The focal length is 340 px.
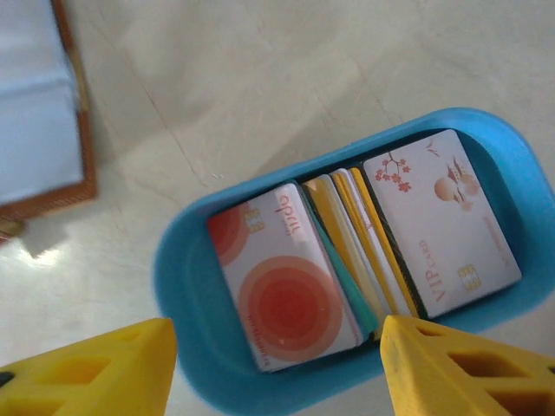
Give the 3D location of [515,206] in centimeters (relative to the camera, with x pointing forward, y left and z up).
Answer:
(17.6, -12.6, 0.1)

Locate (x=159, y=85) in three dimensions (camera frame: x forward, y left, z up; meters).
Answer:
(0.206, 0.069, 0.075)

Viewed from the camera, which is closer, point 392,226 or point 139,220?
point 392,226

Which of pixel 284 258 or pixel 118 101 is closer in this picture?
pixel 284 258

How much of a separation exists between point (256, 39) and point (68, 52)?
11.3 cm

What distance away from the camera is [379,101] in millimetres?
207

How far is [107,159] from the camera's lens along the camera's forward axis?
0.652ft

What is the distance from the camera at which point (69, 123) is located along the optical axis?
0.626ft

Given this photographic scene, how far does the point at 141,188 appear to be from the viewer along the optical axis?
19.7 centimetres

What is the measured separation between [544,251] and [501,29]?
0.147 m

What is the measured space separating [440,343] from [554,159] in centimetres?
19.8

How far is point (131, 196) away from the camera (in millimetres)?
196

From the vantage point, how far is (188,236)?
0.571ft

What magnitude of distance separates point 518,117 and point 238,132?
17.3cm

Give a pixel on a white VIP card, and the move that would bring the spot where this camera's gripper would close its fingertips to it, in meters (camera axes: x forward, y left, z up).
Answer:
(441, 225), offset (0.080, -0.084, 0.027)

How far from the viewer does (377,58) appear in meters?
0.211

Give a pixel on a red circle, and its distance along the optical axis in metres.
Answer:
(286, 287), 0.170 metres

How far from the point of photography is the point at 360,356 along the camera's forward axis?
16.3cm
